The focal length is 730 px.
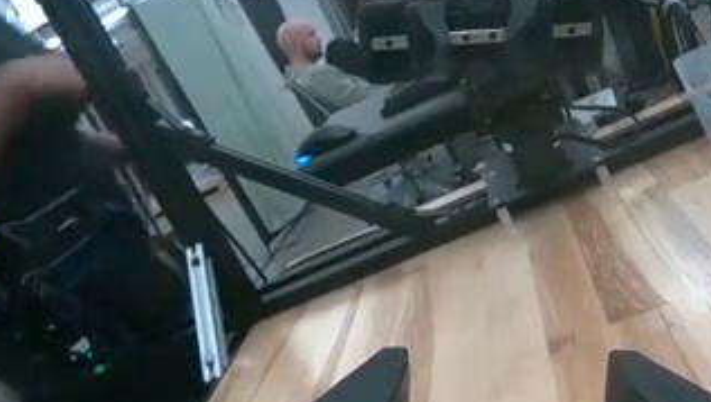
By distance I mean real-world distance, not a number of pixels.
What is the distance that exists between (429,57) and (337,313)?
28.1cm

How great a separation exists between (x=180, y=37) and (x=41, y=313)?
9.709ft

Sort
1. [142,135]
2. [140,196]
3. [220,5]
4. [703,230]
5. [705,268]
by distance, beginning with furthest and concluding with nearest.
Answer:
[220,5], [140,196], [142,135], [703,230], [705,268]

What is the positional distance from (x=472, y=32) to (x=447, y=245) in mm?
268

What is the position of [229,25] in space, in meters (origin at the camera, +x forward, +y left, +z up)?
(3.714, 0.597, 0.845)

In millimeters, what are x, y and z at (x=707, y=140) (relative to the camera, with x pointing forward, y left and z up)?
(694, -349, 61)

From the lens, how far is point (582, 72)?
56.5 centimetres

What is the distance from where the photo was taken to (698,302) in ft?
1.428

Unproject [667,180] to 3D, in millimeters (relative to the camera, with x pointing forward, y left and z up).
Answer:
(645, -286, 19)

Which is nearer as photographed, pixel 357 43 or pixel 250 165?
pixel 357 43

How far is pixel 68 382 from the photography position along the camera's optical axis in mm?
891

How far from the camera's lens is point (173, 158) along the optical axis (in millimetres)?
788

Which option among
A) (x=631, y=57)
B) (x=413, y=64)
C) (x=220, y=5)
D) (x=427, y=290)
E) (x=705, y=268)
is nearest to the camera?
(x=705, y=268)

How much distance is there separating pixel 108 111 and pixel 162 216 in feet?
0.393

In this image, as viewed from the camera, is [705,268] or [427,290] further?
[427,290]

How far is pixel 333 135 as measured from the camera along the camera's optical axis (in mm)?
1271

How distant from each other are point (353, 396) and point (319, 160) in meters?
1.095

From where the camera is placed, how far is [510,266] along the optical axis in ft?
2.075

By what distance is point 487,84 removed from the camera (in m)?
0.717

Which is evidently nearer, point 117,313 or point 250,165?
point 250,165

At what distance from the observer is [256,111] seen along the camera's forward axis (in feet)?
12.415

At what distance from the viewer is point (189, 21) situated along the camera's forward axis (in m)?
3.647
